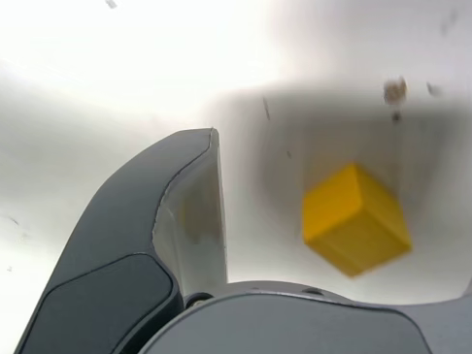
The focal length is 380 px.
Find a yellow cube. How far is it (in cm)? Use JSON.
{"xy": [354, 219], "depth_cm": 18.9}
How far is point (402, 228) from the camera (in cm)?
20.3
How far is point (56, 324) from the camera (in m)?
0.065
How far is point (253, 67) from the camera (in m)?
0.193
